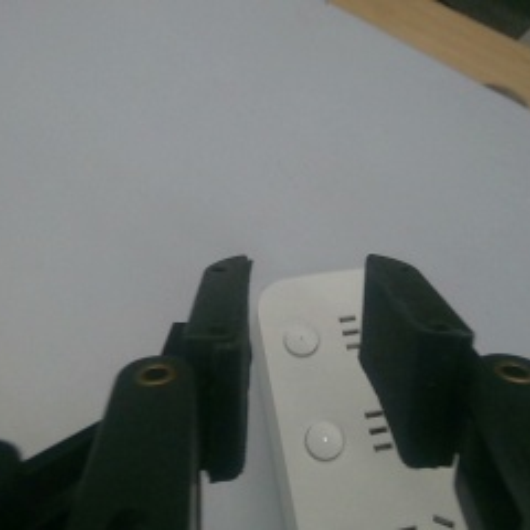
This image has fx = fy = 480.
- true width of the round button at (323, 436): 1.4 cm
